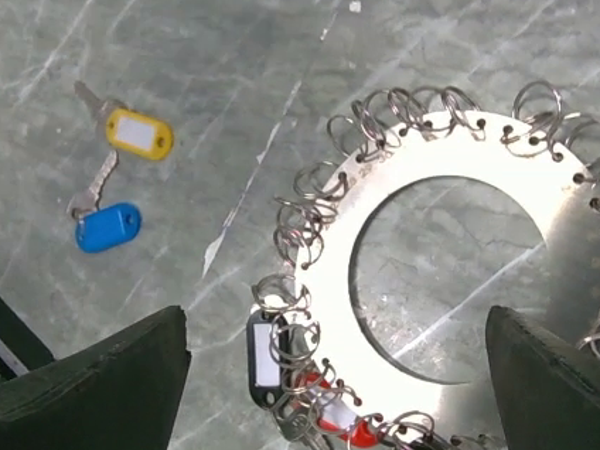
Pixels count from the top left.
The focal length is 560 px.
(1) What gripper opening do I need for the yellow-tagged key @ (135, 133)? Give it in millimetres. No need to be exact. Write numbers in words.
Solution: Twenty-three millimetres
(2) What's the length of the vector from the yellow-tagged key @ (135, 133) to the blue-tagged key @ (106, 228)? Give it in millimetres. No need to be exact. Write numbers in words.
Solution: Fifty-six millimetres
